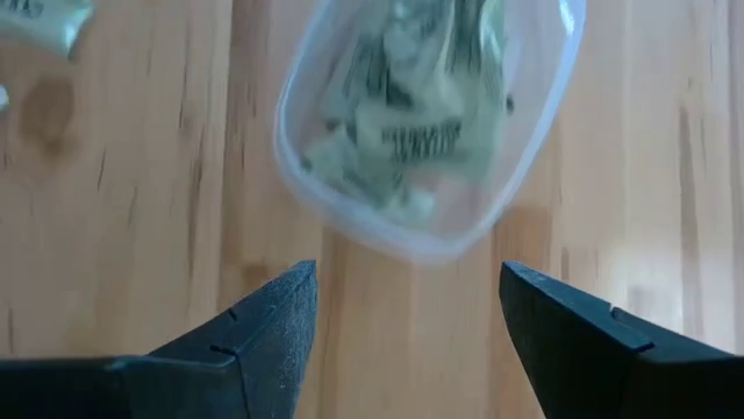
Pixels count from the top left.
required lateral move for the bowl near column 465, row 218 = right
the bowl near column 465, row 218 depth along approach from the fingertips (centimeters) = 8
